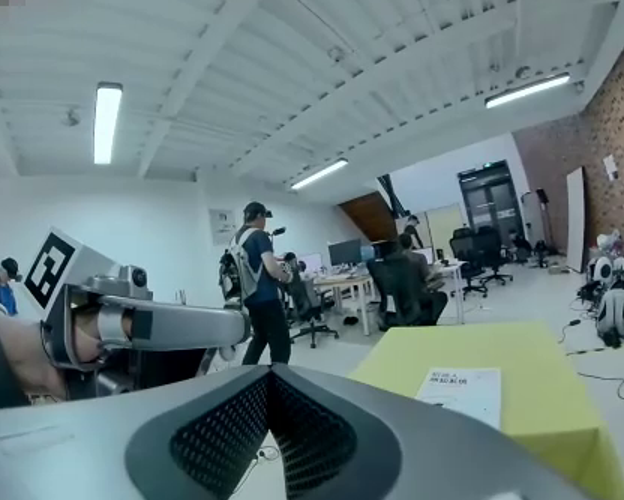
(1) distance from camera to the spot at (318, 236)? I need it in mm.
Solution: It's roughly 5235 mm from the lens.
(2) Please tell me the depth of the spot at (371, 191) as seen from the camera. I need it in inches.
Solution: Its depth is about 211.2 in.
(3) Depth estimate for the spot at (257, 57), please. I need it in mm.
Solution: Depth: 1650 mm.
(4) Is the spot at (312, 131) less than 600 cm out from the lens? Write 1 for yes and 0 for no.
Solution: 1
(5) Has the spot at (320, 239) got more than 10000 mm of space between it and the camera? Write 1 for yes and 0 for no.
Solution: 0
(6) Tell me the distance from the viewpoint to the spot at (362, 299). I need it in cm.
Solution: Roughly 285.7 cm.
